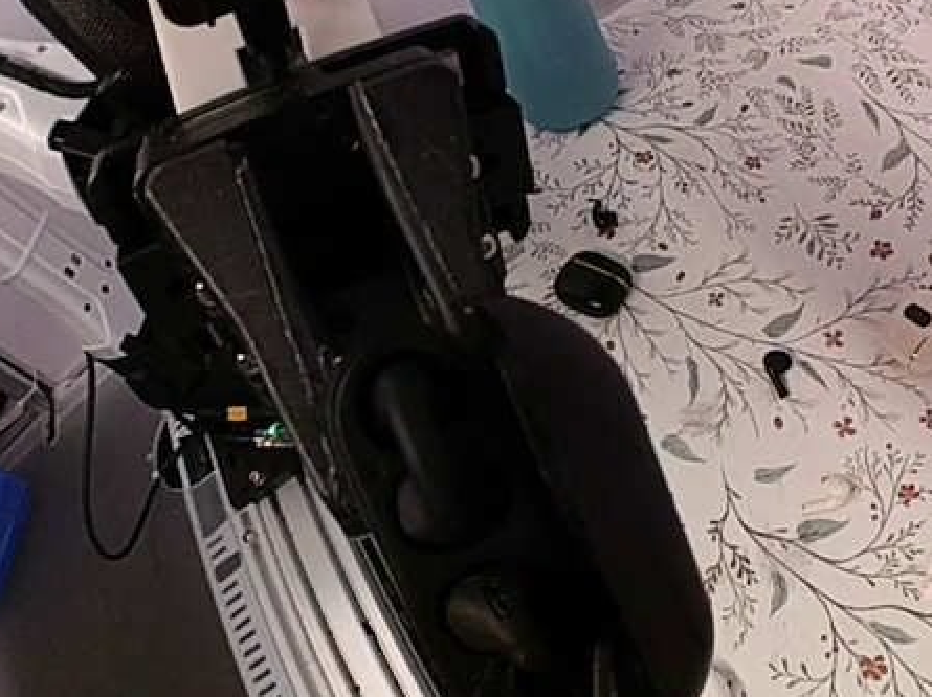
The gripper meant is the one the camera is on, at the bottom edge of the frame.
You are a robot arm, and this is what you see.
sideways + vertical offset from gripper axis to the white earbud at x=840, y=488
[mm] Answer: 167 right and 167 down
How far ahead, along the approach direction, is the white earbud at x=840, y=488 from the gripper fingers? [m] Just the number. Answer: 0.243
